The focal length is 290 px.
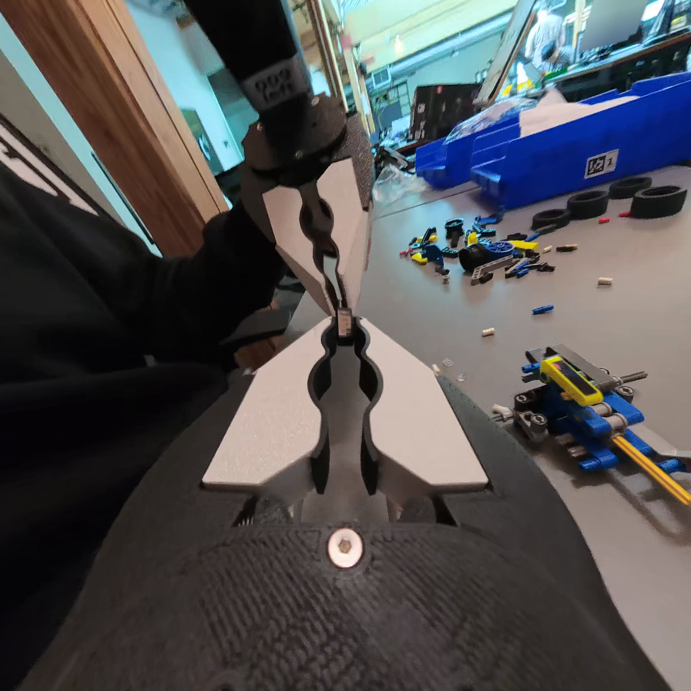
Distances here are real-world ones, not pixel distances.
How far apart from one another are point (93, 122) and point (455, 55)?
6.300m

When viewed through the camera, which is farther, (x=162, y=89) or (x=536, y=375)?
(x=162, y=89)

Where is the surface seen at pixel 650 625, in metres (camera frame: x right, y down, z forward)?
(0.112, 0.103, 0.106)

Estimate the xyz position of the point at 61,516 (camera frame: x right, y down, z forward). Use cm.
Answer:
(-17.6, 10.6, 17.9)

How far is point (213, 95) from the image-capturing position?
4398mm

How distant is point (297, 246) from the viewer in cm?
18.1

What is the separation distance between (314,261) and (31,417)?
0.207m

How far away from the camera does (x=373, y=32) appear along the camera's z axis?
480.6cm

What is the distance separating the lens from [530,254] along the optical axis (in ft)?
1.135

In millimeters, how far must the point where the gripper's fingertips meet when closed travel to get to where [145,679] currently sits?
131

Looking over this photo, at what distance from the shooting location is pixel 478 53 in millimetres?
4512

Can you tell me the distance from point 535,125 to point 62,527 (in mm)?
803

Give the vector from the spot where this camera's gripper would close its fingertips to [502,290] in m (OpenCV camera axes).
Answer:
(0.169, -0.044, 0.159)

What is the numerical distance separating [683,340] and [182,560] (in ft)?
0.976

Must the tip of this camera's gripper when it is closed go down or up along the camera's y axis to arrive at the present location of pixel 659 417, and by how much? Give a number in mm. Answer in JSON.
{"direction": "down", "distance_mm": 55}

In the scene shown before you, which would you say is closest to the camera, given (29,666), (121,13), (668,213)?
(29,666)

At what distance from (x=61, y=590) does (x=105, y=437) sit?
91mm

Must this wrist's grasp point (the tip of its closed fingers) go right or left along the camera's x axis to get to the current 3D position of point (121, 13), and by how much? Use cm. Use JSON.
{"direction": "left", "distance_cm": 49.5}

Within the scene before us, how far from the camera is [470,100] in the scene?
1411 millimetres

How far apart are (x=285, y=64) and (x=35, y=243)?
0.258 metres

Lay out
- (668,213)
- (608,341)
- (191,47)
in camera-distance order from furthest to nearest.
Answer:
1. (191,47)
2. (668,213)
3. (608,341)

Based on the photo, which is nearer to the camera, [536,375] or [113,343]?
[536,375]

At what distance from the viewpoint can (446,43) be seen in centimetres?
471.0

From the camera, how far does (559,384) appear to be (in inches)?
6.00

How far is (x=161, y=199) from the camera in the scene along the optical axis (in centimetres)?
74.1

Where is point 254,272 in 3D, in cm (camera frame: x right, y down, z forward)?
(-10.1, -8.1, 32.2)

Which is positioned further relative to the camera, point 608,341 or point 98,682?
point 608,341
